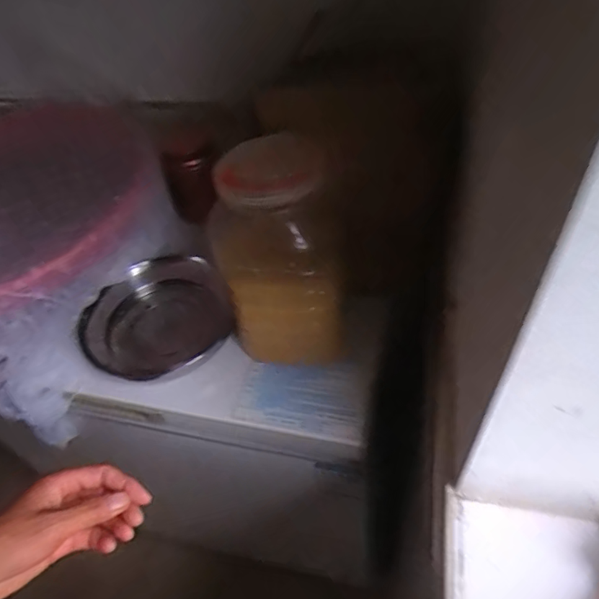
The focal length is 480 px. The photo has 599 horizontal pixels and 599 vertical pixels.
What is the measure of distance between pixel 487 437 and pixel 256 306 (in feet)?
1.084

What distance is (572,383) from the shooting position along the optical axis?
0.906 ft

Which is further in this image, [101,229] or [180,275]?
[180,275]

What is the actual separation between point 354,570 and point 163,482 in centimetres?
47.2

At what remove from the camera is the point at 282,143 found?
529mm

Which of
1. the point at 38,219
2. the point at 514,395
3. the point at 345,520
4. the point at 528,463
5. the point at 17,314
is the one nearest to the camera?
the point at 514,395

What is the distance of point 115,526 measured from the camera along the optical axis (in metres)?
0.405

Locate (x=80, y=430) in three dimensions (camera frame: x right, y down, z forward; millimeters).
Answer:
(-345, 207, 764)

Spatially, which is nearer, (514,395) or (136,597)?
(514,395)

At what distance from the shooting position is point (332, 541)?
109.5cm

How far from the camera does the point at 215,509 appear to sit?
1122 mm

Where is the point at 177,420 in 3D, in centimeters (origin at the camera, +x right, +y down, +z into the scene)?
(-16.9, 16.8, 67.3)

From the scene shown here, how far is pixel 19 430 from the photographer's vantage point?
101.9 cm

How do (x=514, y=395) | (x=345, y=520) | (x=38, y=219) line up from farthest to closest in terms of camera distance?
(x=345, y=520) > (x=38, y=219) > (x=514, y=395)

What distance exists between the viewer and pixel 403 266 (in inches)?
27.55

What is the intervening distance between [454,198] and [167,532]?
98.7 centimetres

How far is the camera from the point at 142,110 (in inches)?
37.06

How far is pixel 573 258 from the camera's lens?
210 millimetres

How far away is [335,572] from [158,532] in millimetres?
425

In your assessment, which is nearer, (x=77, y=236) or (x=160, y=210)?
(x=77, y=236)

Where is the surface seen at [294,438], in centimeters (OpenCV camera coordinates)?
(-0.7, 17.7, 61.9)

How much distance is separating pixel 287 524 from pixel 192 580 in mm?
273

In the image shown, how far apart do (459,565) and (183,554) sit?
0.957 metres
